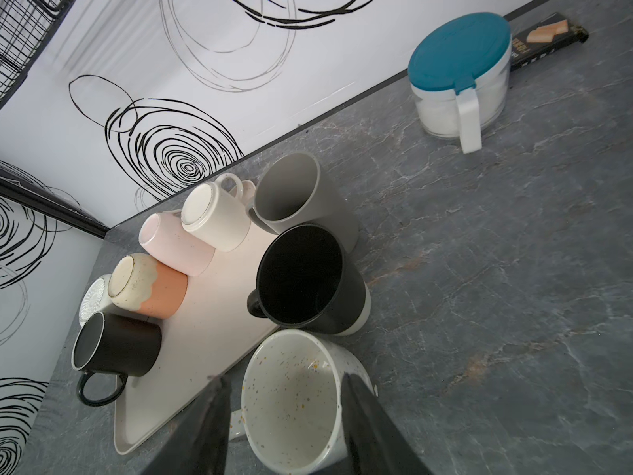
(1) Suppose the black mug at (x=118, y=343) gets flicked horizontally so it leaves the picture as soon as possible. Does it go right or left?
Solution: left
(2) If this image were split down the middle into two tiles, which tile would lack the handle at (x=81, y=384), right or left?
Solution: right
